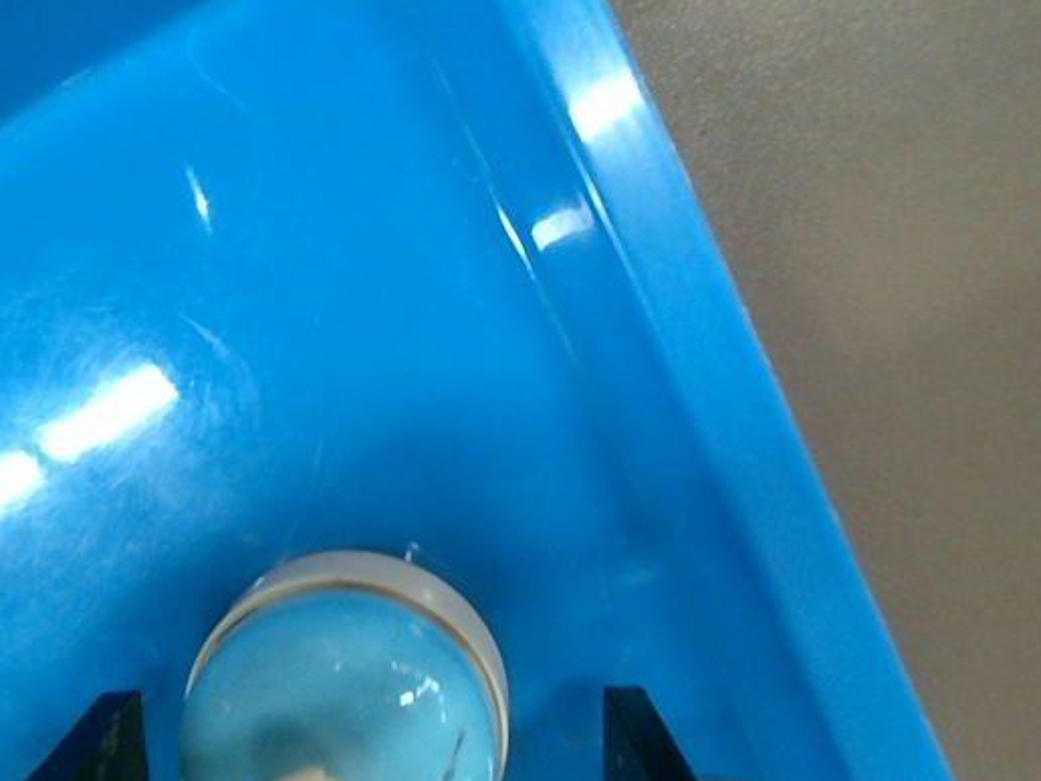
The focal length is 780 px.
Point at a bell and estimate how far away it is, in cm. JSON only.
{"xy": [343, 717], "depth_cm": 12.5}
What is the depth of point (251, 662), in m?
0.131
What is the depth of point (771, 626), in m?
0.125
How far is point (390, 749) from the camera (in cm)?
12.4
